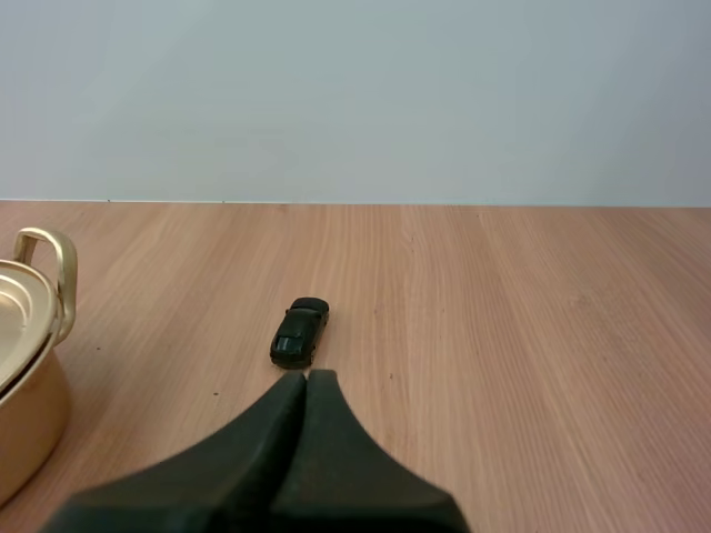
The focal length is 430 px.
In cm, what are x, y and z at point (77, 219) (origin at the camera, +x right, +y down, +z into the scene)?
(-30.8, -5.7, 46.7)

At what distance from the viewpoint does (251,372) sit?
0.941 ft

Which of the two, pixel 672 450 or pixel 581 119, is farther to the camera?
pixel 581 119

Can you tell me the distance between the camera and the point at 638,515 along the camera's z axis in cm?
20.8

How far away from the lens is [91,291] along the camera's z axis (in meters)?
0.361

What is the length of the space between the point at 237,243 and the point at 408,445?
26.4cm

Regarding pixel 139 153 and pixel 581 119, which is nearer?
pixel 581 119

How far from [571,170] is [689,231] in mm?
127

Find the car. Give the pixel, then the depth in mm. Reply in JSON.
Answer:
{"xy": [298, 331], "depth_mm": 289}

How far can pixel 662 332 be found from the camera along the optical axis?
31.0 cm

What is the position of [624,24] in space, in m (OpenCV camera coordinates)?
(0.234, -0.217, 0.375)

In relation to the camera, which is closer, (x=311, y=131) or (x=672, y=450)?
(x=672, y=450)

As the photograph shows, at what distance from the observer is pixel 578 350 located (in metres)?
0.297

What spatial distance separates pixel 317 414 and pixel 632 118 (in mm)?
469

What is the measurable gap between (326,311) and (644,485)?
0.214 m

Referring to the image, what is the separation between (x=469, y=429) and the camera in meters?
0.249

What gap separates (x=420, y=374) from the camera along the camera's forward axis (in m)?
0.283

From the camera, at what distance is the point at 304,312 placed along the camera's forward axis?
0.306 meters
